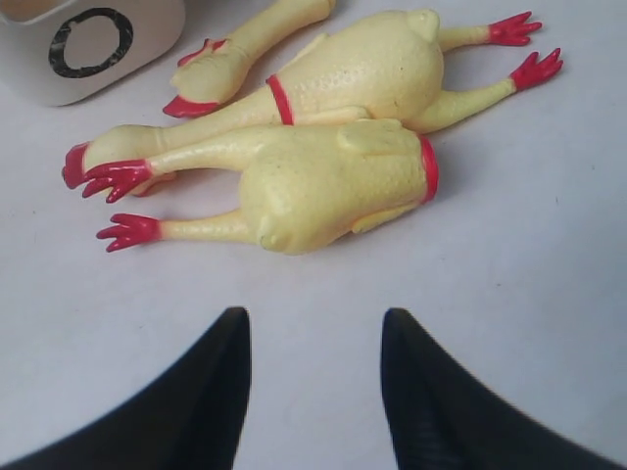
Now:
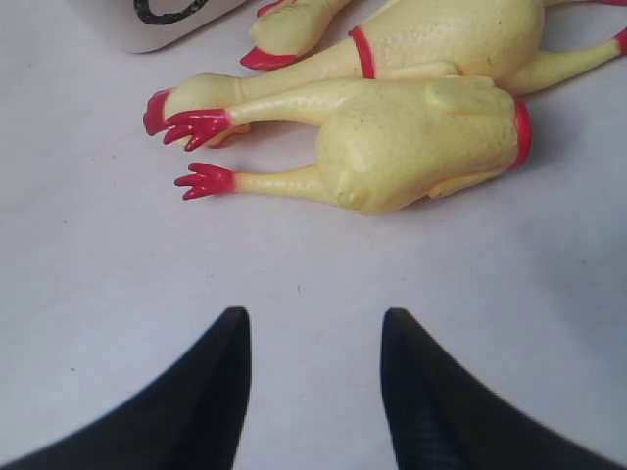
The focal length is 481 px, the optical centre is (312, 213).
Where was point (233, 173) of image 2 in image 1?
[158, 222]
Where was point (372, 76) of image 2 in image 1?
[290, 122]
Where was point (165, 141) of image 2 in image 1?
[84, 195]
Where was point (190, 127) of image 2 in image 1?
[110, 179]
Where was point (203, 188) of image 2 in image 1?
[127, 239]
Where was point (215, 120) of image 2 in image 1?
[135, 171]
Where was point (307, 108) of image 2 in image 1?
[227, 155]
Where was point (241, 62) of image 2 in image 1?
[164, 110]
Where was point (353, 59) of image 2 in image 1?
[270, 106]
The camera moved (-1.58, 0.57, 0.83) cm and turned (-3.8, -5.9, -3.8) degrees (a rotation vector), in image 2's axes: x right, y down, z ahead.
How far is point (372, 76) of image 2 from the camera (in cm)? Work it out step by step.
In image 1: (290, 122)
Lens distortion: small
With the camera's turn undone = (290, 122) rotated by (3.8, 5.9, 3.8) degrees = (347, 89)
Disparity in x = 347 - 372 = -25 px
Pixels from centre = 347 - 312 = 35 px
Depth = (focal length * move right - pixels from centre * move ahead) / disparity = (481 * (-1.58) - 35 * 0.83) / (-25) = (-759.98 - 29.05) / (-25) = -789.03 / (-25) = 31.6 cm
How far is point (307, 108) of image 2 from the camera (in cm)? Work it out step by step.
In image 1: (227, 155)
Lens distortion: small
With the camera's turn undone = (227, 155) rotated by (3.8, 5.9, 3.8) degrees = (282, 119)
Disparity in x = 282 - 307 = -25 px
Pixels from centre = 282 - 312 = -30 px
Depth = (focal length * move right - pixels from centre * move ahead) / disparity = (481 * (-1.58) - (-30) * 0.83) / (-25) = (-759.98 - (-24.9)) / (-25) = -735.08 / (-25) = 29.4 cm
